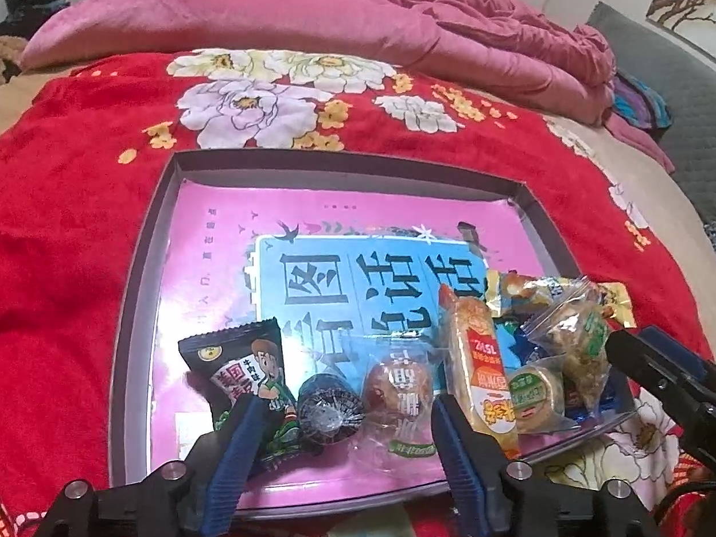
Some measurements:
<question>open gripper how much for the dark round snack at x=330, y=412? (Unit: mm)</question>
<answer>Somewhere near 27 mm.</answer>
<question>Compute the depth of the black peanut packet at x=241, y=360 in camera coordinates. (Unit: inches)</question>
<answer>Its depth is about 5.9 in.</answer>
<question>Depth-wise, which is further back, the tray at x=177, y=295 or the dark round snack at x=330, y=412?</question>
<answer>Farther: the tray</answer>
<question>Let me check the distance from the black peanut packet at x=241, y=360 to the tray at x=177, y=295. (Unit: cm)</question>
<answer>6.8 cm</answer>
